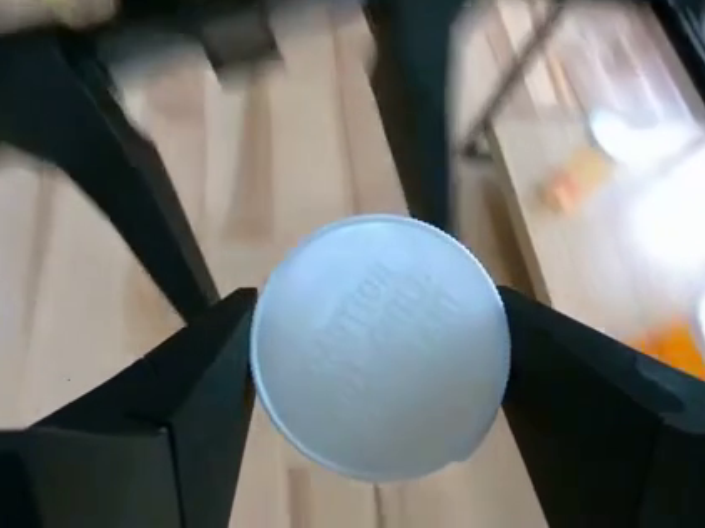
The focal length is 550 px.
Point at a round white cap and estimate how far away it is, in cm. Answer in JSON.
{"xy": [380, 324], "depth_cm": 9.2}
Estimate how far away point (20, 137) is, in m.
0.121
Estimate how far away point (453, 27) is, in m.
0.129
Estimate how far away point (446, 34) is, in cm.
12.9
